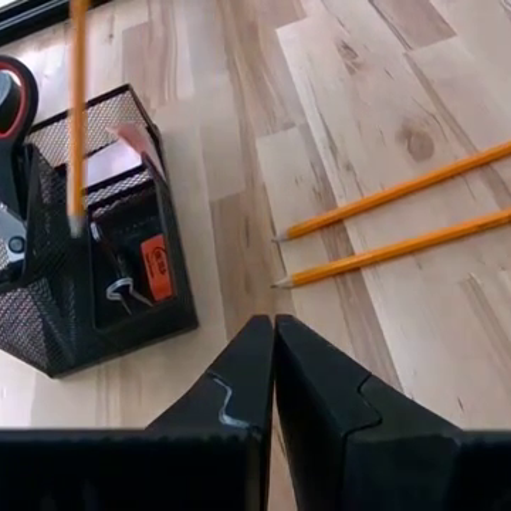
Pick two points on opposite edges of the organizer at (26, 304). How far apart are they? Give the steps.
Actual size: about 13.8 cm
Edge pixels: (20, 358), (123, 173)
Apparent size = sqrt((123 - 20)^2 + (358 - 173)^2) = 212 px
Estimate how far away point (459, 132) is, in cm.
31.1
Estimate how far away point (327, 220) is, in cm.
30.2
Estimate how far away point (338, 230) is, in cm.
29.9
